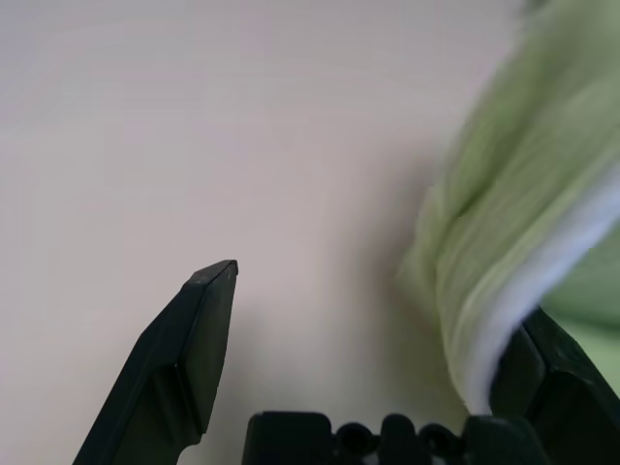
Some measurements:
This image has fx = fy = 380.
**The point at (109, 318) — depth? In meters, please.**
That's 0.206m.

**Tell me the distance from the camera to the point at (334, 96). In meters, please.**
Close to 0.392m.

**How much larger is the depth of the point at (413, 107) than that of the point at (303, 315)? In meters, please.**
Around 0.177m deeper.

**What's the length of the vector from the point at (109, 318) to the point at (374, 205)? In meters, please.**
About 0.190m.

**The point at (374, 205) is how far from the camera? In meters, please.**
The point at (374, 205) sits about 0.289m away.

